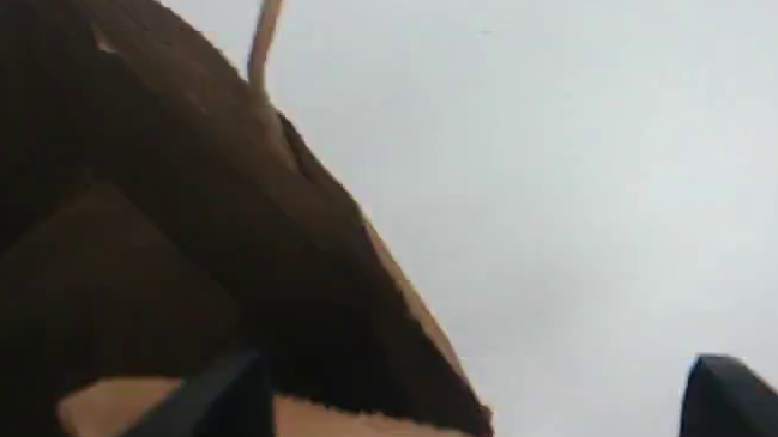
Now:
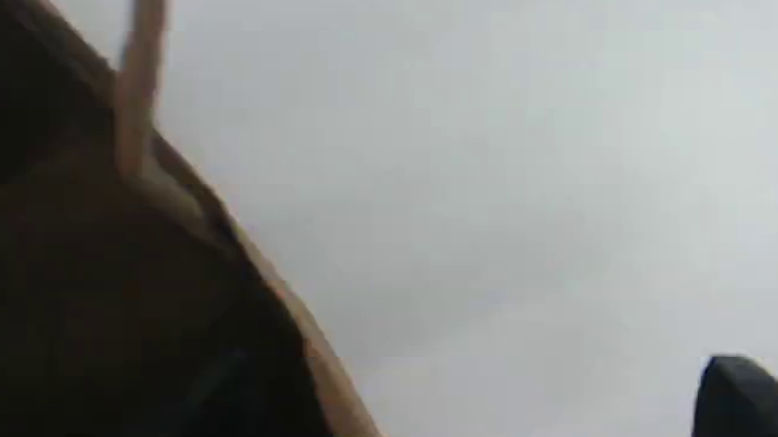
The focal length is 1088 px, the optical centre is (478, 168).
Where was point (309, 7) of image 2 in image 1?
[289, 55]
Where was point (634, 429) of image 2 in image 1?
[606, 395]
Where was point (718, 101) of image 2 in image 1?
[653, 109]
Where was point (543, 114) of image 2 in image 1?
[502, 131]
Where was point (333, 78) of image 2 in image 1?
[316, 114]
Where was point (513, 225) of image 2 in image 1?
[484, 229]
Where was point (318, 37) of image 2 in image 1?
[299, 80]
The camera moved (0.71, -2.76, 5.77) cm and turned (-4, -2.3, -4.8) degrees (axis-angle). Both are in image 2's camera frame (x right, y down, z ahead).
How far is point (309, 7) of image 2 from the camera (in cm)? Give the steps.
In image 1: (289, 55)
Lens distortion: small
Without the rotation = (289, 55) rotated by (4, 2.3, 4.8) degrees = (345, -35)
Disparity in y = -35 - 7 = -42 px
Pixels from centre = -35 - 168 = -203 px
Depth = (focal length * move down - pixels from centre * move ahead) / disparity = (1088 * (-2.76) - (-203) * 5.77) / (-42) = (-3002.88 - (-1171.31)) / (-42) = -1831.57 / (-42) = 43.6 cm
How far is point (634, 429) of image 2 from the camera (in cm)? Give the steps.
In image 1: (606, 395)
Lens distortion: small
Without the rotation = (606, 395) rotated by (4, 2.3, 4.8) degrees = (632, 329)
Disparity in y = 329 - 429 = -100 px
Pixels from centre = 329 - 168 = 161 px
Depth = (focal length * move down - pixels from centre * move ahead) / disparity = (1088 * (-2.76) - 161 * 5.77) / (-100) = (-3002.88 - 928.97) / (-100) = -3931.85 / (-100) = 39.3 cm
